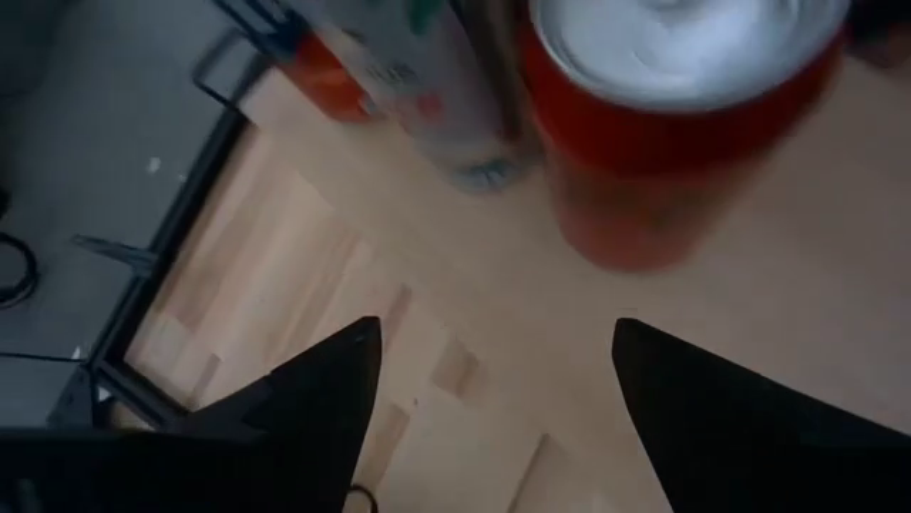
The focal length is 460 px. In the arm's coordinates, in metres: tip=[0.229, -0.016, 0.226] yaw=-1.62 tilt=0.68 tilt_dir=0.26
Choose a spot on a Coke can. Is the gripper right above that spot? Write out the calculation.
Coke can: at (675, 83)
Where the gripper would land: (535, 367)
Error right in the image ≈ 0.037 m
Error up in the image ≈ 0.039 m
Image right, in the arm's axes = (cos(yaw), sin(yaw)) = (cos(-1.62), sin(-1.62)) = (-0.049, -0.999)
Image up, in the arm's axes = (-sin(yaw), cos(yaw)) = (0.999, -0.049)
Move = error right · image right + error up · image up = 0.037 · (-0.049, -0.999) + 0.039 · (0.999, -0.049) = (0.037, -0.039) m
Goal = tip + move = (0.229, -0.016) + (0.037, -0.039) = (0.266, -0.055) m
Distance to move = √(0.037² + (-0.039)²) = 0.054 m
Lined up (within 0.02 m)? 0.054 ≥ 0.02, so no
